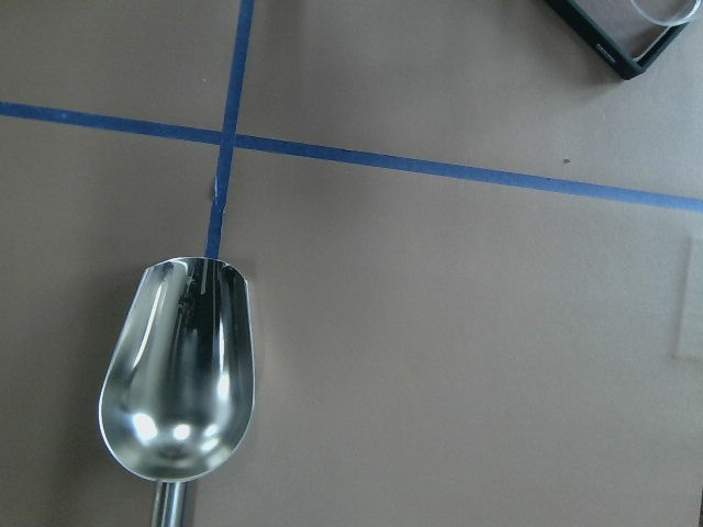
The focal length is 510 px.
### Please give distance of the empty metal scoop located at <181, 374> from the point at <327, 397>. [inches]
4 inches

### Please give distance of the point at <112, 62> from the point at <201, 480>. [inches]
12 inches

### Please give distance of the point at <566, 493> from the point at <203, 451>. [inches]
11 inches

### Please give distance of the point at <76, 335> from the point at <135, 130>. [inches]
6 inches

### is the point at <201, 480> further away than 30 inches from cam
no

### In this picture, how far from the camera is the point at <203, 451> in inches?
13 inches

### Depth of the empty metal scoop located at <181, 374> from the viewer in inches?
13 inches

